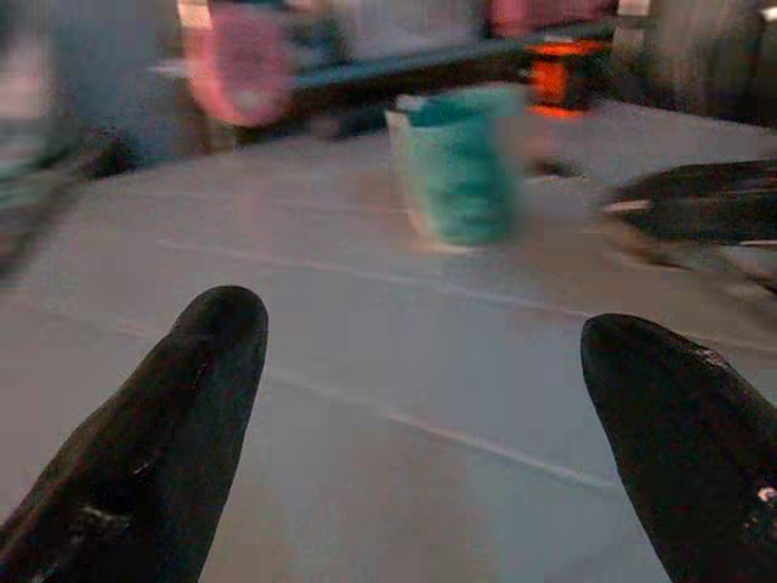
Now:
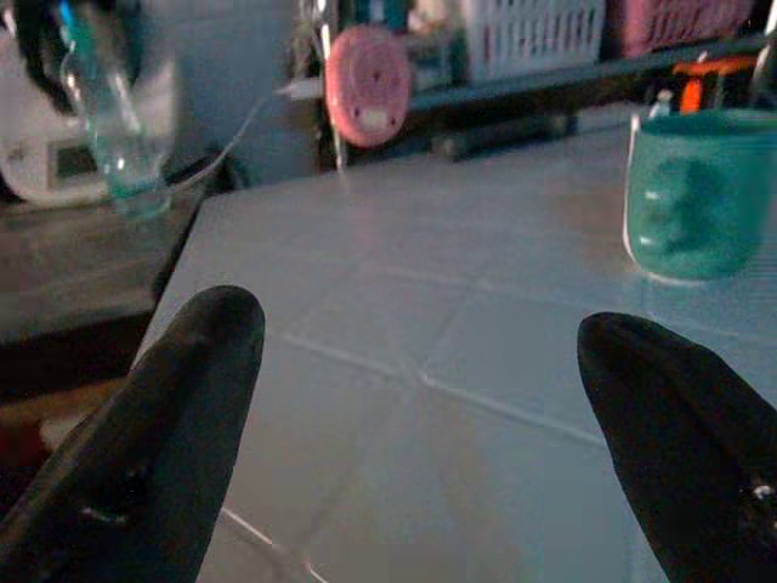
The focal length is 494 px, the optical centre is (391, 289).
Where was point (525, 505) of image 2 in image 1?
[267, 456]
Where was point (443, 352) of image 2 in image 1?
hidden
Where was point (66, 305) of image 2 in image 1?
out of view
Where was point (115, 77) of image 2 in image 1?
out of view
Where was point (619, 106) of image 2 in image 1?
[495, 84]
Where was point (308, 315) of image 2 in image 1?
[143, 298]
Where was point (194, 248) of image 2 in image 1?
[57, 236]
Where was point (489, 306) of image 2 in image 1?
[309, 283]
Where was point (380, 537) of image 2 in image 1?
hidden
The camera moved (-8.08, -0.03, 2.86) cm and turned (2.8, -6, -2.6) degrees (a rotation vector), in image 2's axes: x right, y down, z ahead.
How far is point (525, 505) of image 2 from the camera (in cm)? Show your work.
Same point in image 1: (267, 456)
Lens distortion: small
With the camera's turn undone = (267, 456) rotated by (-2.8, 6, 2.6) degrees = (311, 475)
Parallax in x = 311 - 525 = -214 px
Pixels from centre = 311 - 391 = -80 px
Depth = (focal length × move right - pixels from centre × move ahead) / parallax = (494 × (-8.08) - (-80) × 2.86) / (-214) = (-3991.52 - (-228.8)) / (-214) = -3762.72 / (-214) = 17.6 cm
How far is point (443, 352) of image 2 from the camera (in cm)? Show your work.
Same point in image 1: hidden, so can't triangulate
Estimated depth ≈ 26.7 cm
